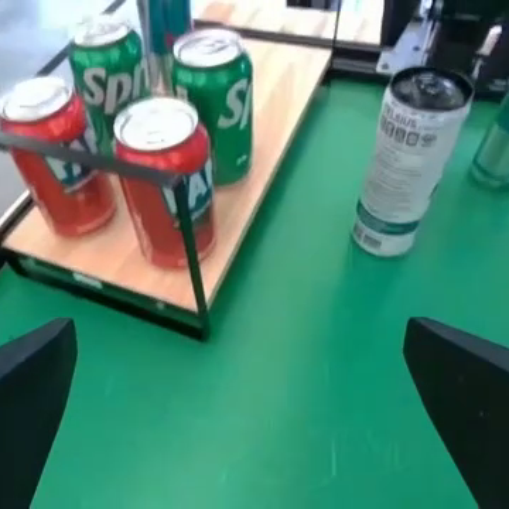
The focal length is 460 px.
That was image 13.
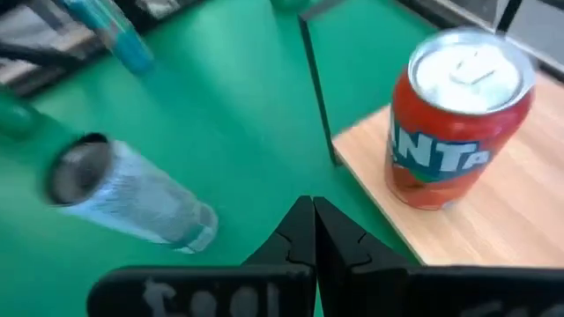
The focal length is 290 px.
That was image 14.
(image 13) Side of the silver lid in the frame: left.
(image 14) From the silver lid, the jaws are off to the left as seen in the photo.
